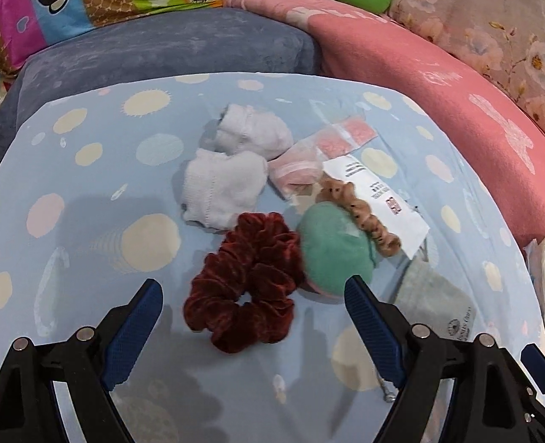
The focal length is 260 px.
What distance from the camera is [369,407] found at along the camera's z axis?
0.440 feet

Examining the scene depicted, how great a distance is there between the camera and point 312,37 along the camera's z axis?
54.9 cm

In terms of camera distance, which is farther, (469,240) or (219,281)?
(469,240)

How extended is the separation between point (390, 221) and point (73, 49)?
2.255 ft

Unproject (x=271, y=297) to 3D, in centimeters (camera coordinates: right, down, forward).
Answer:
(0.0, 4.5, 14.9)

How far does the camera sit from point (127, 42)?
0.404 meters

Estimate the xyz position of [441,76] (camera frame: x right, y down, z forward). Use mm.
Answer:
(391, -314, 423)

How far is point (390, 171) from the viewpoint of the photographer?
0.846 ft

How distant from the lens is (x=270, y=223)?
0.163m

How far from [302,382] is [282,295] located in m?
0.060

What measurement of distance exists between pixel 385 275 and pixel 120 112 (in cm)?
32.7

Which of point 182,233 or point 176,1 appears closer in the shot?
point 182,233

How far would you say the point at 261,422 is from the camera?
12.3 centimetres

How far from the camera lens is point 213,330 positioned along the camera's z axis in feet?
0.448

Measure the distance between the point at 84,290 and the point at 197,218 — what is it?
0.100m

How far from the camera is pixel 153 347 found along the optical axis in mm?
137

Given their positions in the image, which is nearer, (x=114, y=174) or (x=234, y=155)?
(x=234, y=155)
